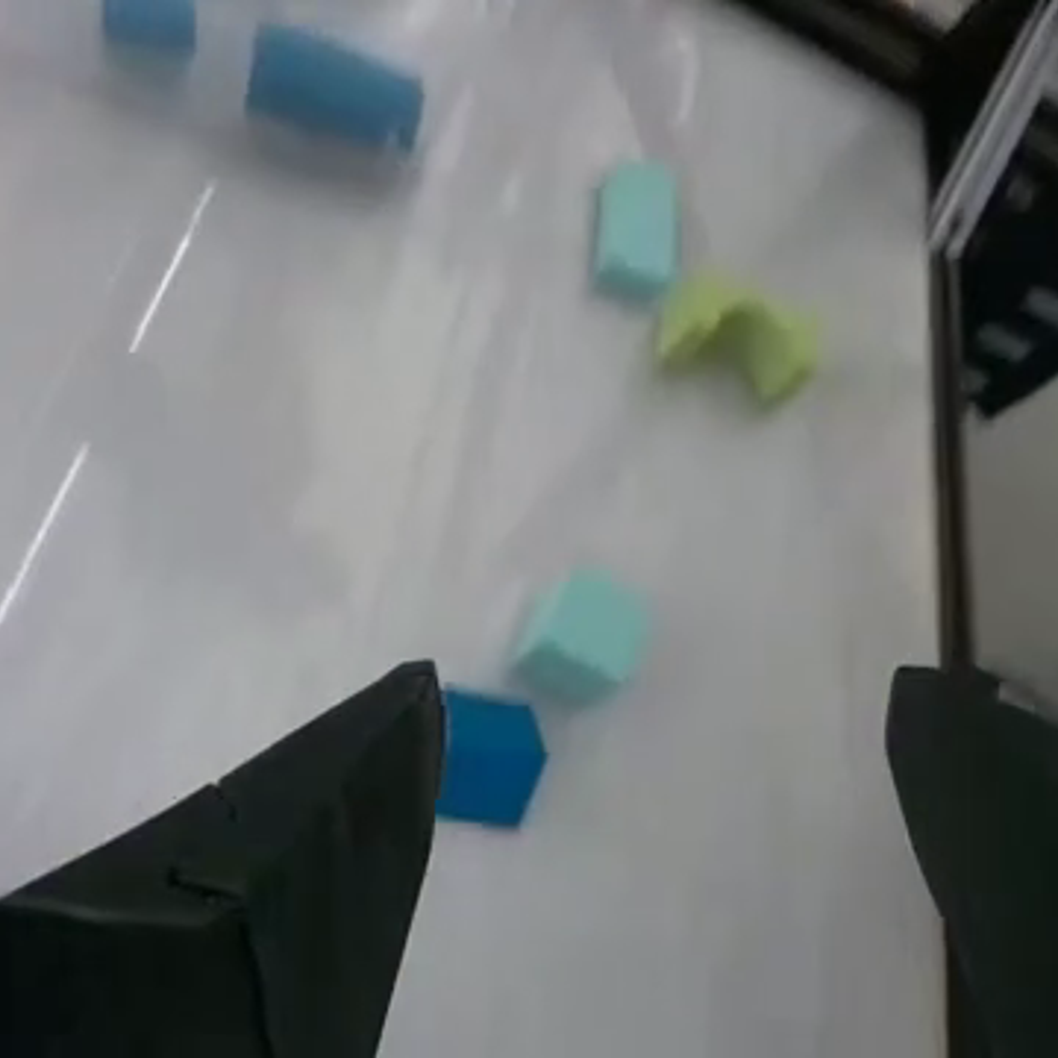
the small mint-teal cube at (586, 630) physical width	35 millimetres
point-to-point distance the small mint-teal cube at (586, 630)–the small blue block at (495, 739)	42 millimetres
the small blue block at (495, 739) distance from lens	279 millimetres
